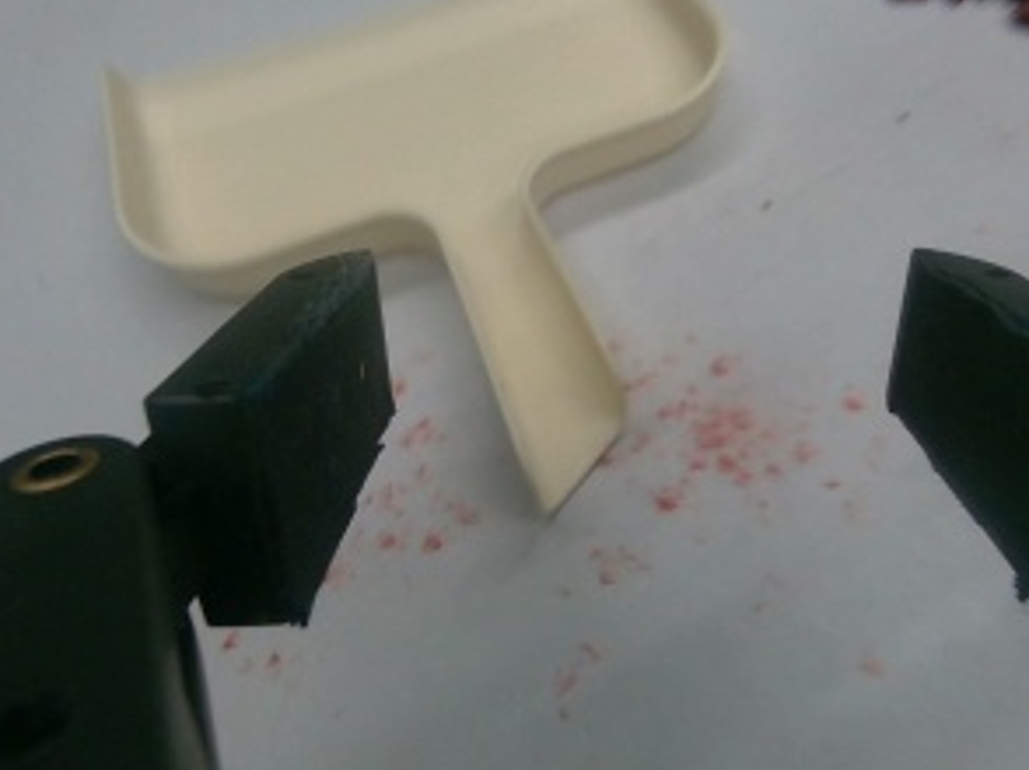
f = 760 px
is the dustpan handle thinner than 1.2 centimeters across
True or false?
false
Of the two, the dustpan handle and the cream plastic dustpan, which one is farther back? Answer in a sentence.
I'd go with the cream plastic dustpan.
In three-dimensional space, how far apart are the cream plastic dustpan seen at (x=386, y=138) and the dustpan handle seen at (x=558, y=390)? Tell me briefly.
Around 10.7 centimeters, point to point.
